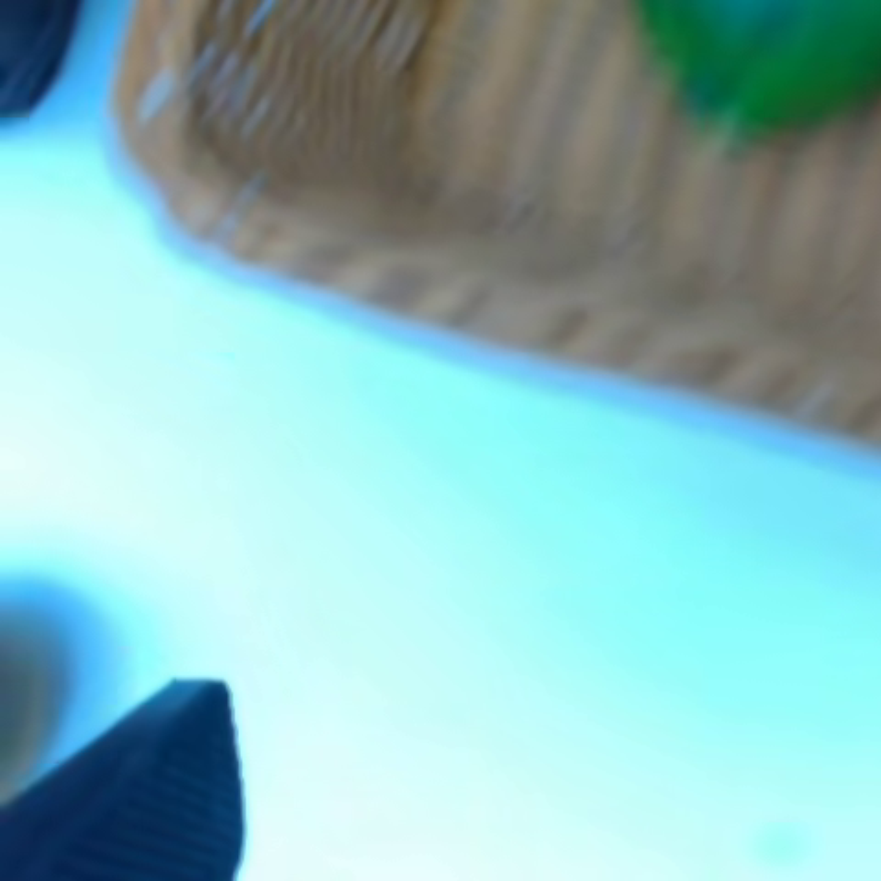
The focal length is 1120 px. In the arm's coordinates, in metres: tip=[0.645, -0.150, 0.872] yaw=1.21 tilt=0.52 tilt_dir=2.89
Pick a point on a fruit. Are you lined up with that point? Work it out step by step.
Fruit: pixel (791, 46)
Spot straight below the gripper: (619, 642)
Offset right in the picture ≈ 0.035 m
Offset up in the picture ≈ 0.121 m
Picture right, in the arm's axes = (cos(yaw), sin(yaw)) = (cos(1.21), sin(1.21)) = (0.353, 0.936)
Picture up, in the arm's axes = (-sin(yaw), cos(yaw)) = (-0.936, 0.353)
Move = offset right × picture right + offset up × picture up = 0.035 × (0.353, 0.936) + 0.121 × (-0.936, 0.353) = (-0.101, 0.075) m
New position = tip + move = (0.645, -0.150) + (-0.101, 0.075) = (0.544, -0.075) m
Length of the move = √((-0.101)² + 0.075²) = 0.126 m
Lined up (within 0.02 m)? 0.126 ≥ 0.02, so no
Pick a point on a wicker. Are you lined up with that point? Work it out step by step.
Wicker: pixel (551, 204)
Spot straight below the gripper: (619, 642)
Offset right in the picture ≈ -0.015 m
Offset up in the picture ≈ 0.103 m
Picture right, in the arm's axes = (cos(yaw), sin(yaw)) = (cos(1.21), sin(1.21)) = (0.353, 0.936)
Picture up, in the arm's axes = (-sin(yaw), cos(yaw)) = (-0.936, 0.353)
Move = offset right × picture right + offset up × picture up = -0.015 × (0.353, 0.936) + 0.103 × (-0.936, 0.353) = (-0.102, 0.022) m
New position = tip + move = (0.645, -0.150) + (-0.102, 0.022) = (0.543, -0.128) m
Length of the move = √((-0.102)² + 0.022²) = 0.104 m
Lined up (within 0.02 m)? 0.104 ≥ 0.02, so no
